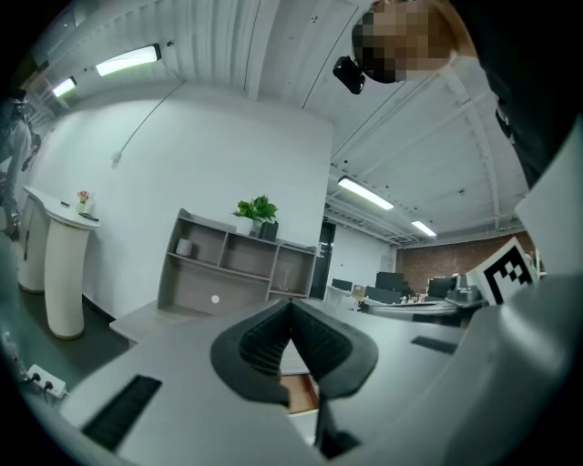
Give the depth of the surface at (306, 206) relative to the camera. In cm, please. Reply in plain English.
It's 106.0 cm away.
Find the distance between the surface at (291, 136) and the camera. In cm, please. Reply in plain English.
Roughly 114.4 cm from the viewpoint.
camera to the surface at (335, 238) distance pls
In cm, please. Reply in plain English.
Estimated at 418.5 cm.
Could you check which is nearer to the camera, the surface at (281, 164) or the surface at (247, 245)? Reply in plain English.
That's the surface at (247, 245).
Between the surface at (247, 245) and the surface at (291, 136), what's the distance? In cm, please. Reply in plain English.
roughly 106.4 cm
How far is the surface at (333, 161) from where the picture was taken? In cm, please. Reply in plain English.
Looks like 207.9 cm.
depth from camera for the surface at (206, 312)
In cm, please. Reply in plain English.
72.3 cm or so.
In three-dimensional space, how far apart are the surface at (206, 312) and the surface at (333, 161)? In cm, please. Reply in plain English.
~250.5 cm
